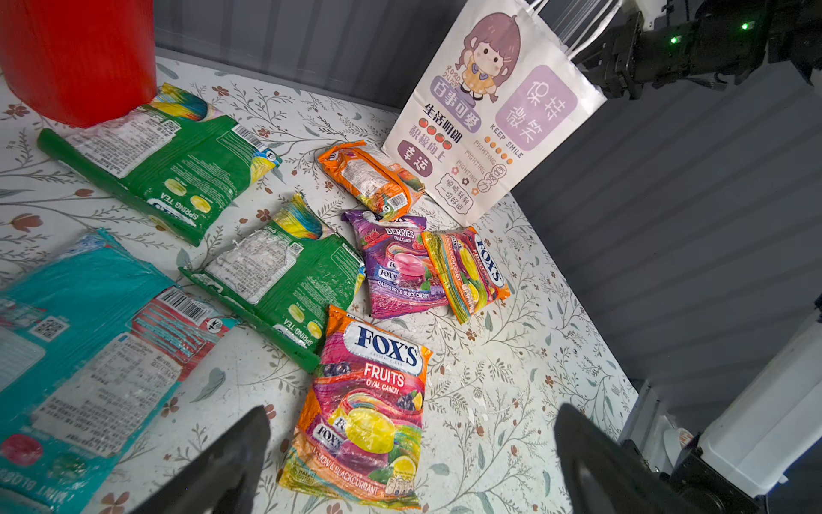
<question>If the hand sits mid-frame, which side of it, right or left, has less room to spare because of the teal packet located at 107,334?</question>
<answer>Left</answer>
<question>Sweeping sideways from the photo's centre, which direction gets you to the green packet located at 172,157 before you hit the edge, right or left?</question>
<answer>Left</answer>
